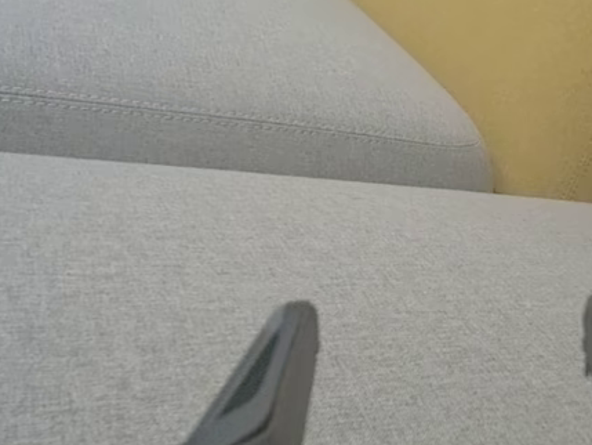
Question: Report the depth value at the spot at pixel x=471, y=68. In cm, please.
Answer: around 75.0 cm

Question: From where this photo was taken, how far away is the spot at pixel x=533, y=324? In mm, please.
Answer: around 282 mm

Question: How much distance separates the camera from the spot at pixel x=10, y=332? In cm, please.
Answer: around 22.2 cm

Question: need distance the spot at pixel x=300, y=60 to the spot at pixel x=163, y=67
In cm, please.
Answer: around 12.6 cm

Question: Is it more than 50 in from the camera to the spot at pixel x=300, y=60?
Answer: no

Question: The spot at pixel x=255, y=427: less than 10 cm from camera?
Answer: yes

